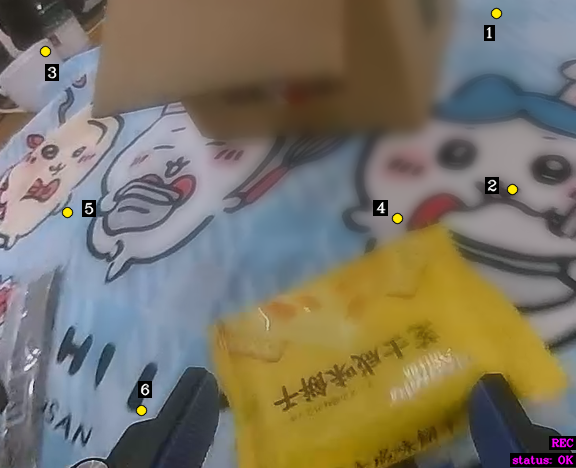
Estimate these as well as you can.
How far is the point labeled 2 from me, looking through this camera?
~7.2 in.
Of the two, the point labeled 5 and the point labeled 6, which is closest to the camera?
The point labeled 6.
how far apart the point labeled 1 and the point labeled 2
~6.5 in.
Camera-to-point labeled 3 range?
~19.4 in.
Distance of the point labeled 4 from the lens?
~7.7 in.
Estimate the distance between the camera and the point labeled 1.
~10.8 in.
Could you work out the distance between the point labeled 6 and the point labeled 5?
~7.4 in.
